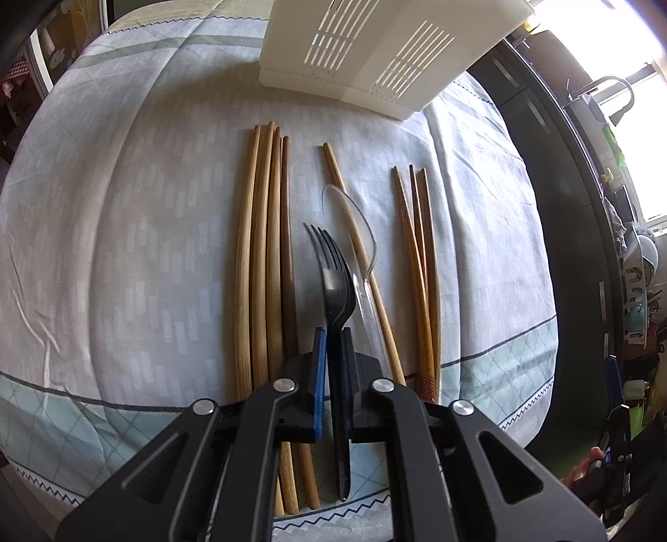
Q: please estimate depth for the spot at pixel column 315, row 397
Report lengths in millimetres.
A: It's 75 mm away.
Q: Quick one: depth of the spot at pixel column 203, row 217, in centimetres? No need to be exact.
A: The spot at pixel column 203, row 217 sits about 12 cm away.
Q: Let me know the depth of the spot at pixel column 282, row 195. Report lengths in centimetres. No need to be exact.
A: Looks like 14 cm.
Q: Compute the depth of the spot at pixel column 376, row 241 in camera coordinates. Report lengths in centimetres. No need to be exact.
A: Maybe 15 cm.
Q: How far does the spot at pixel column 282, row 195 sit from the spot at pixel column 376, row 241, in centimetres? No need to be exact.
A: That's roughly 6 cm.
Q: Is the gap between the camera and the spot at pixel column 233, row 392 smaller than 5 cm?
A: no
